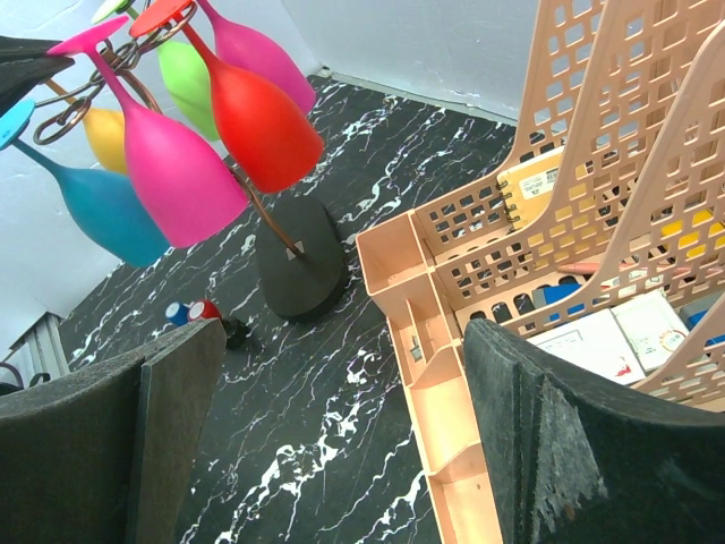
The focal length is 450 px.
If the hand keeps moving straight where it points, how far until the fingertips are level with the peach file organiser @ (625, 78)? 8.1 inches
Estimate how far the peach file organiser sits to the left or right of the gripper tips. Right 7.4 inches
